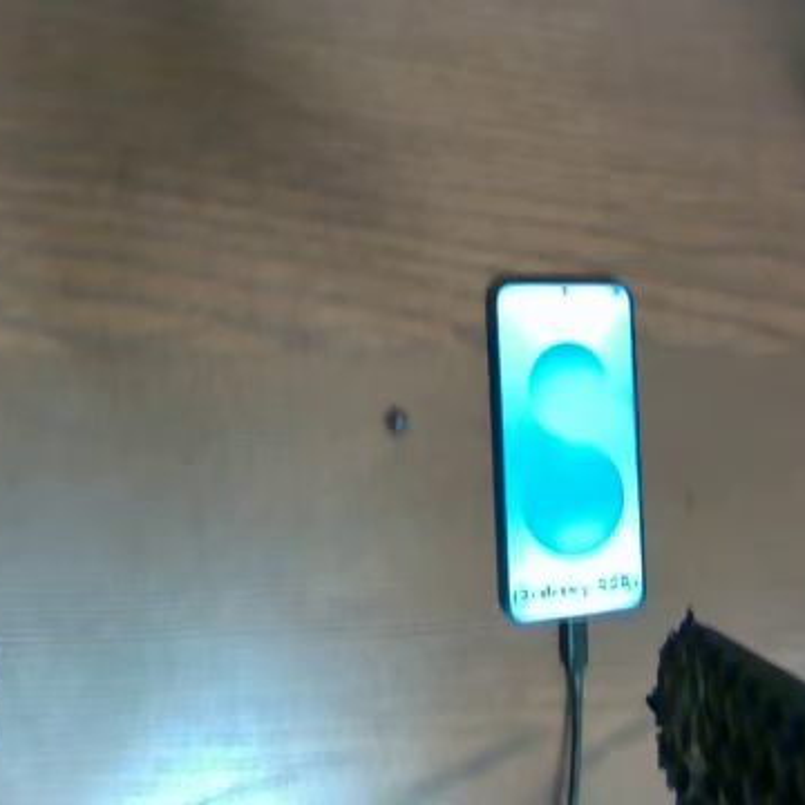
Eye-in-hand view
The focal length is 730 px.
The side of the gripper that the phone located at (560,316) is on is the right.
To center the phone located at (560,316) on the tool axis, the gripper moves 109 mm right and 42 mm down.
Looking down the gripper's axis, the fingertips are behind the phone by 257 mm.
